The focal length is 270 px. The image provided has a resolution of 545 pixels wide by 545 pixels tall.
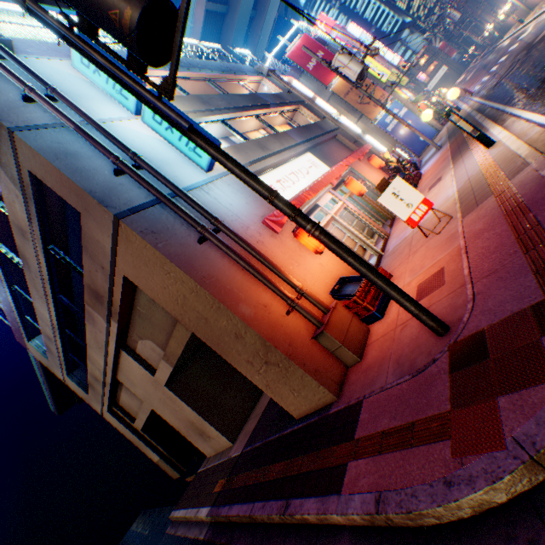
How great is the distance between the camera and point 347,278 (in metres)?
7.17

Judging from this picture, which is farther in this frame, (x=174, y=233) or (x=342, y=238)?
(x=342, y=238)

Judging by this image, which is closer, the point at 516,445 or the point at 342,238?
the point at 516,445

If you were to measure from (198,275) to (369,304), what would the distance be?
3.80m

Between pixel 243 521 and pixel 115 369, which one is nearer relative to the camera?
pixel 243 521

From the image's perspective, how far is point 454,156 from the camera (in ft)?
36.9

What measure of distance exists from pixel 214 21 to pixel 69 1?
33453 mm

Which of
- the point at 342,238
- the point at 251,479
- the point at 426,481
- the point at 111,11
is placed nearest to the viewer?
the point at 426,481

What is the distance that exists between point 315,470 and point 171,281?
4.38 m

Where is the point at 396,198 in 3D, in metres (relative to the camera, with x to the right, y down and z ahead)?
(3.19, -1.90, 7.02)

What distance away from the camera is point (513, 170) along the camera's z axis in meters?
5.59

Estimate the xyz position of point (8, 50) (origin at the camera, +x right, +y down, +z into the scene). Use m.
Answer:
(-6.57, -5.51, 6.77)

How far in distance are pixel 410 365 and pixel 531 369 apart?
168cm

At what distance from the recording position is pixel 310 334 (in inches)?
236

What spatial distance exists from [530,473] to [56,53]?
533 inches

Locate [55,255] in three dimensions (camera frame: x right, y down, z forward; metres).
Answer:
(-6.85, -0.55, 8.62)

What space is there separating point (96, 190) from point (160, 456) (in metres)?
15.2

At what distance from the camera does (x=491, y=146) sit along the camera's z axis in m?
7.86

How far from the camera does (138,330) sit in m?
9.24

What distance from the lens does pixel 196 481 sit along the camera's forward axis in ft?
35.2

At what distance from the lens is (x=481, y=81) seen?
23.3 meters

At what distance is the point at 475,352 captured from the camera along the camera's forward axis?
314 centimetres

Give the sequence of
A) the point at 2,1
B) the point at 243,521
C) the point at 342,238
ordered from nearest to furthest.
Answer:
the point at 243,521, the point at 342,238, the point at 2,1
